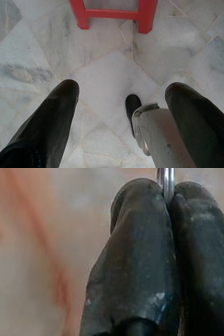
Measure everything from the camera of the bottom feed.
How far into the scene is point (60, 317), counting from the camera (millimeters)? ~252 millimeters
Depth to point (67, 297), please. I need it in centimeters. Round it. ~24 centimeters
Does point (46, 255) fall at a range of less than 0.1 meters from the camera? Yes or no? no
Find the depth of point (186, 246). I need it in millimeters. ~65 millimeters
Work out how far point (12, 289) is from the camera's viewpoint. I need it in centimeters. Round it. ~23 centimeters
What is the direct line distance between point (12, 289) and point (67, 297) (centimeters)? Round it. ~4 centimeters
